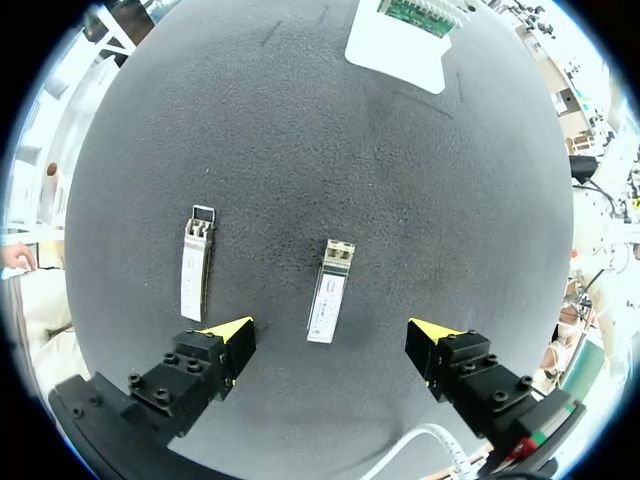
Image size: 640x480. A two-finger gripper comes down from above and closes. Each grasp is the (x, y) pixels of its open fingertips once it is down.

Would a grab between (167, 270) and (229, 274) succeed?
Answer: Yes

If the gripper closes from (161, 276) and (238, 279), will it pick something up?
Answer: Yes

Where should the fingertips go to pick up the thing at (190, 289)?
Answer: [[171, 264], [223, 279]]

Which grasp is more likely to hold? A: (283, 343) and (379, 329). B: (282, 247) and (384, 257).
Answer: B

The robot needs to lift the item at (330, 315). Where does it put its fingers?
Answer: [[294, 288], [359, 298]]

